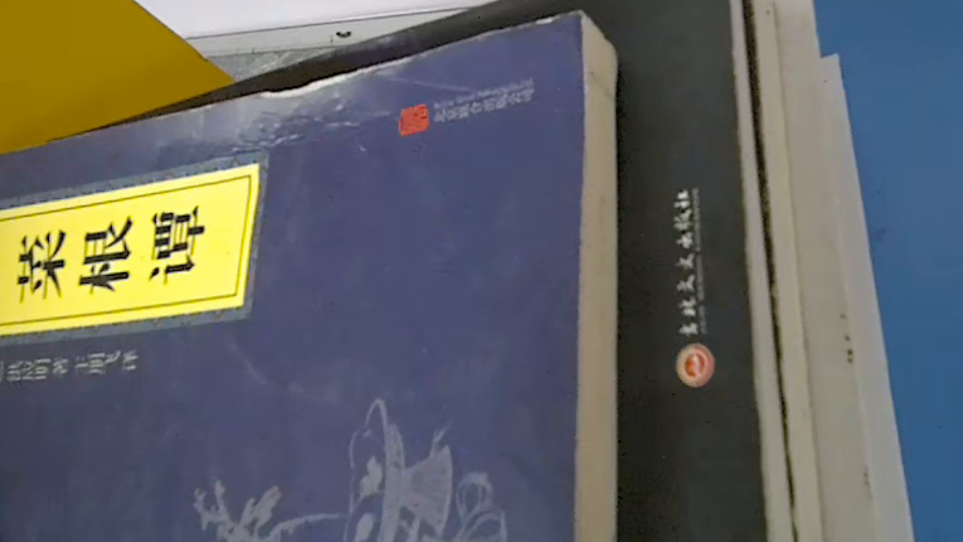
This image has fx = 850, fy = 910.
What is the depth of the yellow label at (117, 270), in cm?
20.0
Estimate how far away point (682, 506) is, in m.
0.128
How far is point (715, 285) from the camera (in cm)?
14.0
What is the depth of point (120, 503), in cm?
17.5
